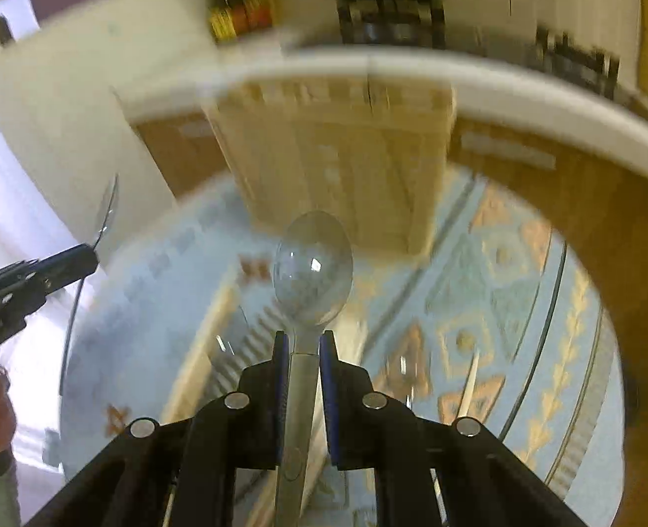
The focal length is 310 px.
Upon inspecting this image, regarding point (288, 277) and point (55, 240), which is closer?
point (288, 277)

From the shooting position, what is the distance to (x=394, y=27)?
454mm

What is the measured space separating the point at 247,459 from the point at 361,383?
4.0 cm

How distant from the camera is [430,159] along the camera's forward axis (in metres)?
0.18

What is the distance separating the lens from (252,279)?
0.932 ft

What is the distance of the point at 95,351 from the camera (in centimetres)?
25.2

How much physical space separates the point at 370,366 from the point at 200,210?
0.901ft

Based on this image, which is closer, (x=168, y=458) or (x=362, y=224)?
(x=168, y=458)

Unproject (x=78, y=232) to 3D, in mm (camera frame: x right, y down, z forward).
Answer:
(-474, -63, 447)

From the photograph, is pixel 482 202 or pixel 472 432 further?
pixel 482 202

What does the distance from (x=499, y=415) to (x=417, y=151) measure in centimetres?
19.8

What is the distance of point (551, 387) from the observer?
0.18 meters

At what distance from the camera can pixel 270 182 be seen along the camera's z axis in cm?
25.0

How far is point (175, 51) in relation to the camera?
551 millimetres

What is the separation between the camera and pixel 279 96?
243 millimetres

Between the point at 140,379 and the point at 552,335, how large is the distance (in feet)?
1.24

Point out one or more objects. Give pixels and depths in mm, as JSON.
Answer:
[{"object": "slatted beige basket", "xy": [336, 160], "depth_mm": 202}, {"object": "pale blue cloth", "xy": [505, 294], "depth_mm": 239}]

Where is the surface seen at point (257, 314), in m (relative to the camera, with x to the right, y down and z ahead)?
(-0.059, 0.045, 0.260)
